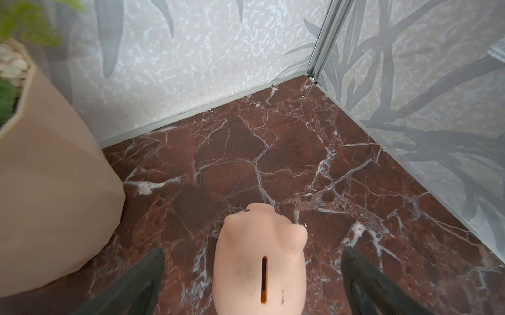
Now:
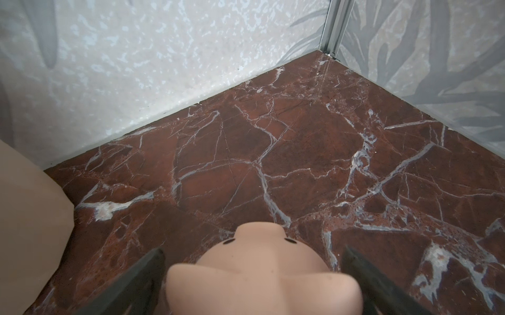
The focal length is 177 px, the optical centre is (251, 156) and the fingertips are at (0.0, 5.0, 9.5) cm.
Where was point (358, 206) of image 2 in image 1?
[318, 196]
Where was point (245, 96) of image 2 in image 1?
[246, 108]
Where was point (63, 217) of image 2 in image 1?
[121, 190]
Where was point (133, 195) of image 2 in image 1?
[165, 178]
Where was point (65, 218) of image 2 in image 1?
[122, 190]
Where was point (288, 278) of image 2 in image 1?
[278, 226]
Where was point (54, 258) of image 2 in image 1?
[118, 217]
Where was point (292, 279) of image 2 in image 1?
[279, 226]
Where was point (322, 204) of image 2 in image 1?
[295, 194]
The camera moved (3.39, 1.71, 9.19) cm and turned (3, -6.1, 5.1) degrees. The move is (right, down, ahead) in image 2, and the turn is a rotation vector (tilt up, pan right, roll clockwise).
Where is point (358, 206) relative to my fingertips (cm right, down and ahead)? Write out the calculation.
Same point in image 1: (318, 196)
Lens distortion: small, but non-square pixels can throw off triangulation
Depth ≈ 19.6 cm
Right of the camera ≈ 12.0 cm
Down from the camera ≈ 5.2 cm
Offset = (right, down, depth) - fingertips = (12.0, 5.2, 19.6) - (0.0, 5.0, 9.5) = (12.0, 0.2, 10.1) cm
Is that point where the fingertips would close? no
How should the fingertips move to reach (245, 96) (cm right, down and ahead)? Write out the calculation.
Same point in image 1: (246, 108)
Lens distortion: small
Without the rotation = (246, 108) rotated by (-3, 6.1, -5.1) degrees = (261, 118)
Disparity in y = 118 - 96 = 22 px
Pixels from centre = 118 - 156 = -38 px
Depth = (focal length * move down - pixels from centre * move ahead) / disparity = (177 * 1.71 - (-38) * 9.19) / 22 = (302.67 - (-349.22)) / 22 = 651.89 / 22 = 29.6 cm
Right of the camera ≈ -1.0 cm
Down from the camera ≈ -9.5 cm
Offset = (right, down, depth) - fingertips = (-1.0, -9.5, 29.6) - (0.0, 5.0, 9.5) = (-1.0, -14.5, 20.1) cm
Is that point where the fingertips would close? no
